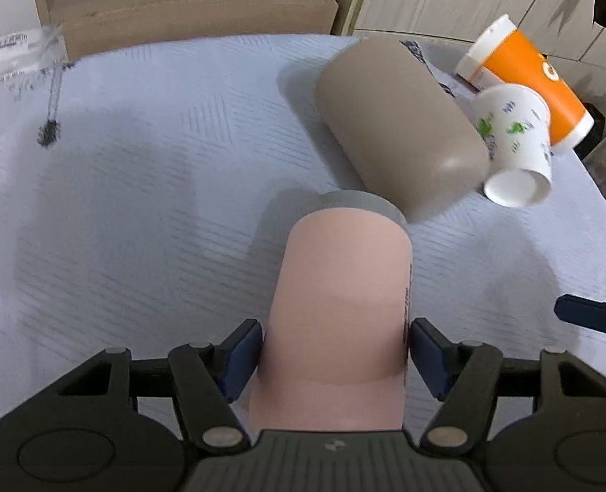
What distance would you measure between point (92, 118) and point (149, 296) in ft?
0.466

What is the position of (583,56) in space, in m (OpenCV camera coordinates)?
(0.797, -0.547, 0.776)

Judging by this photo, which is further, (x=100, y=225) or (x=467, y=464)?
(x=100, y=225)

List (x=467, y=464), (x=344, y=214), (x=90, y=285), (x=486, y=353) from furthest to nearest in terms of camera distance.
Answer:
(x=90, y=285) > (x=344, y=214) > (x=486, y=353) > (x=467, y=464)

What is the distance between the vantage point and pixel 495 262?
0.243 m

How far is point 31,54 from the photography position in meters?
0.525

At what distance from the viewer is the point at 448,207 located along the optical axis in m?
0.231

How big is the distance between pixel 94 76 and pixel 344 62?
0.649ft

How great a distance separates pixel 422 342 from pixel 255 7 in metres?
0.577

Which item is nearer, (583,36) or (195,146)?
(195,146)

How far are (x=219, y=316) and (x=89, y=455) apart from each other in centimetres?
14.0

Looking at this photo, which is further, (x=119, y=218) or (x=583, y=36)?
(x=583, y=36)

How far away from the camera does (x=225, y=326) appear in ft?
0.626

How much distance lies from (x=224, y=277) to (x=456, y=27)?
681mm

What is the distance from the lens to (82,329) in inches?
6.81

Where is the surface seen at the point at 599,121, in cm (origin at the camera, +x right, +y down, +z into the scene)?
(98.6, -41.8, 94.5)

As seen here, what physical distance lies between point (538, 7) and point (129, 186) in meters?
0.837

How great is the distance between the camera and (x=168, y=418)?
0.519 ft

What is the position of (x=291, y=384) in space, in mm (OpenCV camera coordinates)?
(-4, 47, 126)

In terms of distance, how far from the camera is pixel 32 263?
0.593 feet

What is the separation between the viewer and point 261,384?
5.23 inches

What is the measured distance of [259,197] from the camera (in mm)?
229

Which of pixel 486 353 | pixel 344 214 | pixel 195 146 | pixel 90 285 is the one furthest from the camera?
pixel 195 146
